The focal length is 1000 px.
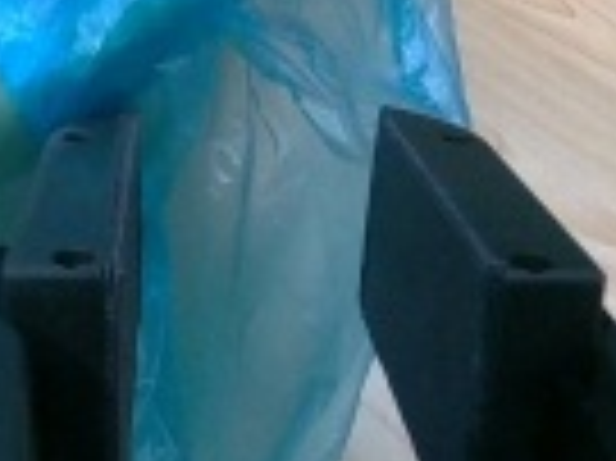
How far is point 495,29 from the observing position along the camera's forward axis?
35.5 cm

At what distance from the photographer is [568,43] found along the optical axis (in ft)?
1.157

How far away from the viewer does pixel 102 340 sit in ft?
0.234

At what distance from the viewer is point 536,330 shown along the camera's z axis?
0.077m

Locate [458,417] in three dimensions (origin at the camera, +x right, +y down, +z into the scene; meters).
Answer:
(0.011, 0.015, 0.082)

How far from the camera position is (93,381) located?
7.2cm

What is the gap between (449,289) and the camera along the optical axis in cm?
8.4

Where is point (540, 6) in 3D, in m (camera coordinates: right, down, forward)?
(0.081, -0.080, 0.361)

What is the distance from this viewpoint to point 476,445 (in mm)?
80

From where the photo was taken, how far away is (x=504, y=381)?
7.8 centimetres

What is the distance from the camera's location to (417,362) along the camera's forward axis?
0.302 ft

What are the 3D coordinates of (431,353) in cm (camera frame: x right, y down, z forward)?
(1.0, 1.0, 8.9)
